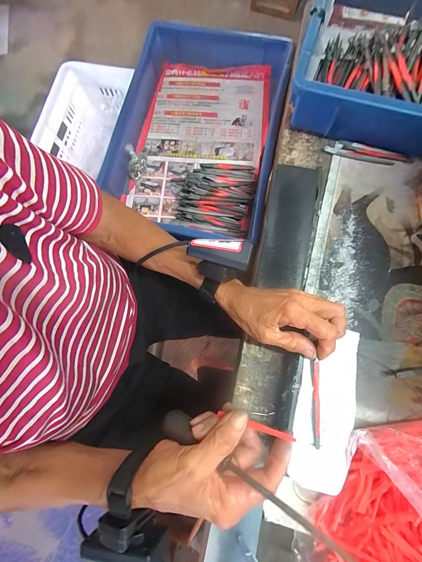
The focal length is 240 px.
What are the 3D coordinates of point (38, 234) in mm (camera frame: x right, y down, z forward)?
(-167, -45, 234)

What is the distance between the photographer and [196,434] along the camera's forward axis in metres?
0.216

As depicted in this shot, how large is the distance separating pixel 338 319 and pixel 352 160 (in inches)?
10.19

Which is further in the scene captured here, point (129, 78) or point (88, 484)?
point (129, 78)

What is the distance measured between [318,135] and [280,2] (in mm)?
1318

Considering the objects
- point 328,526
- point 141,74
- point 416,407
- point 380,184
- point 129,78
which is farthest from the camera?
point 129,78

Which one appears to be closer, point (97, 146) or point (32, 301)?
point (32, 301)

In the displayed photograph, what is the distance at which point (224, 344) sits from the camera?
0.900 metres

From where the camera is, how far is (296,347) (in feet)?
0.817

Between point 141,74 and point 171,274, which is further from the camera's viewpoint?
point 141,74

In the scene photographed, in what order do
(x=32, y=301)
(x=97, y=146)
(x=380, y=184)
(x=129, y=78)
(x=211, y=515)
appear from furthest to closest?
(x=97, y=146) > (x=129, y=78) > (x=380, y=184) > (x=32, y=301) > (x=211, y=515)

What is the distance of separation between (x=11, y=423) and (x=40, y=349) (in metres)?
0.086

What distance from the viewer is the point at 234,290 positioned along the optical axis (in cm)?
27.3

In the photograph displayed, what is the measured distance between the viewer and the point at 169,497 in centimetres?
18.9

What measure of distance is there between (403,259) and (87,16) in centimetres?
182.6

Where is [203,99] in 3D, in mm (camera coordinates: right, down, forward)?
(-16, -383, 509)

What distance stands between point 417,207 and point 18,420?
0.545 meters

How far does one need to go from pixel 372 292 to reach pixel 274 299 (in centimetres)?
16.1

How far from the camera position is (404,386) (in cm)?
29.3

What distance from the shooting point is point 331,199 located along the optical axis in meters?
0.343

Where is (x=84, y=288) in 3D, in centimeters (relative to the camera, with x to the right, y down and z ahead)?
(-14.2, 0.8, 27.1)

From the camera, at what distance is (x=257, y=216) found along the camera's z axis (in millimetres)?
363

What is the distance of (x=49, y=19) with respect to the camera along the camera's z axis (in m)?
1.218
